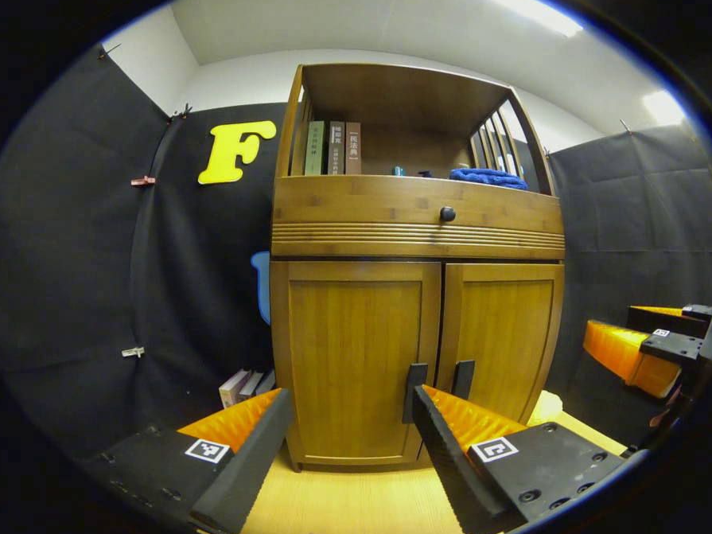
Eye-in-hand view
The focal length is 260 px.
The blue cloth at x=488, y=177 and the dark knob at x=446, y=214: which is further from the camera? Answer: The blue cloth
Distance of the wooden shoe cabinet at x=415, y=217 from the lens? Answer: About 400 mm
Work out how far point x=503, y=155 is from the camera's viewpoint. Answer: About 563 mm
